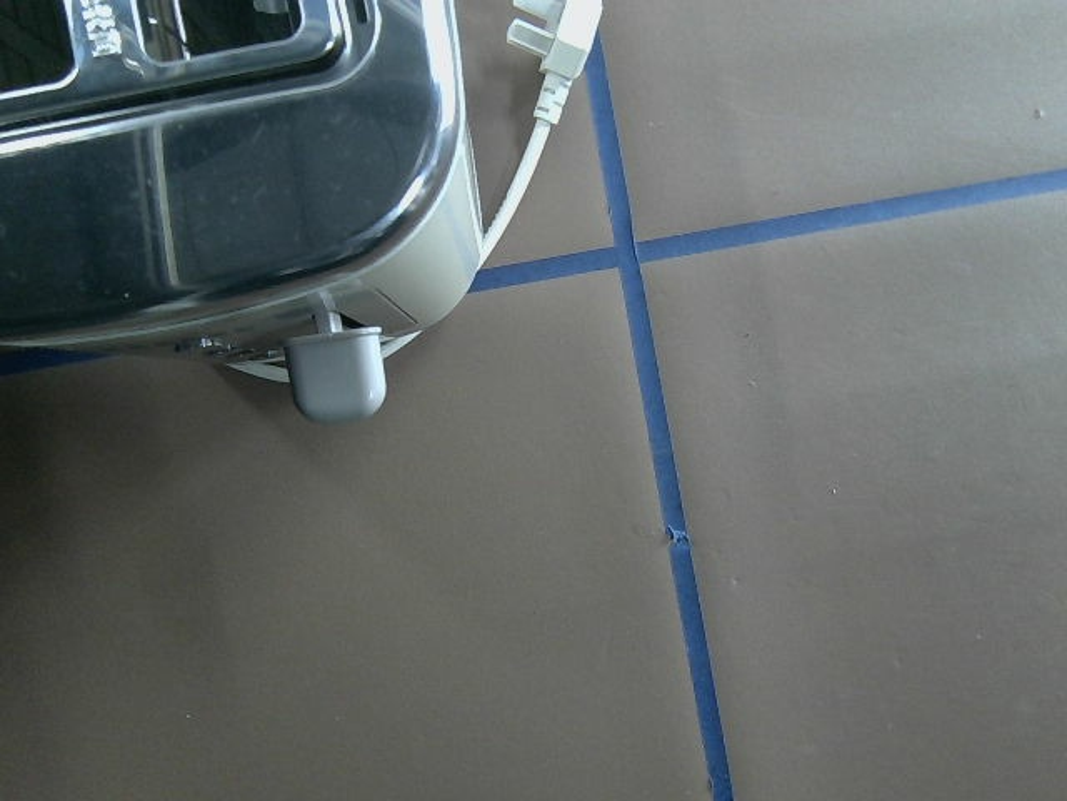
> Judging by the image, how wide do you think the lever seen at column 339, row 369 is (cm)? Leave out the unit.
2.6
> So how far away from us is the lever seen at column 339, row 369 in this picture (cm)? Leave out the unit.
22.2
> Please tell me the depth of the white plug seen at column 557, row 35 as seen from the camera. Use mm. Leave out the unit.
326
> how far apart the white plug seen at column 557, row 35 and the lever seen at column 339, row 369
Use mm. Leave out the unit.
190
